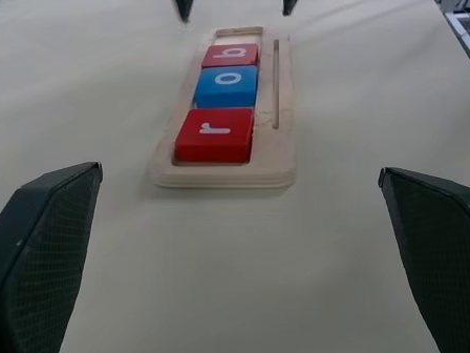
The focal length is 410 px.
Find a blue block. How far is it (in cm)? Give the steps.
Location: (225, 87)
Edges: (196, 87), (256, 87)
Apparent size = 256 − 196 = 60 px
Real size ≈ 3.1 cm
Distance = focal length × real size / apparent size = 410 × 3.1 / 60 = 21.2 cm
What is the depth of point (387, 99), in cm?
20.6
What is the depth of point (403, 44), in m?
0.26
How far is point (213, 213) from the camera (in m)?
0.16
